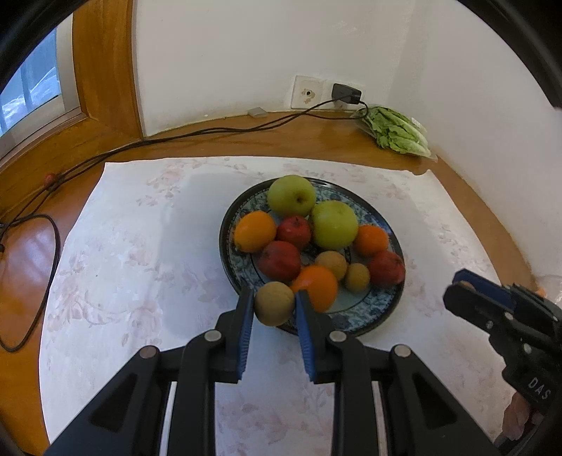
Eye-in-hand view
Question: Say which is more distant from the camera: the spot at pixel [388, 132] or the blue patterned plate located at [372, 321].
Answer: the spot at pixel [388, 132]

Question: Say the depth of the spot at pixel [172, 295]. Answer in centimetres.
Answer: roughly 15.5 cm

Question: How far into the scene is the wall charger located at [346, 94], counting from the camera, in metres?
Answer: roughly 0.417 m

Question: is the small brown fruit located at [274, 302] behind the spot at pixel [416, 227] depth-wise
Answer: no

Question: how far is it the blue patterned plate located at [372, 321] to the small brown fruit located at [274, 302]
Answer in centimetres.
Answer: roughly 9.0 cm

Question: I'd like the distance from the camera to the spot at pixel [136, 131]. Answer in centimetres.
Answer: roughly 28.6 cm

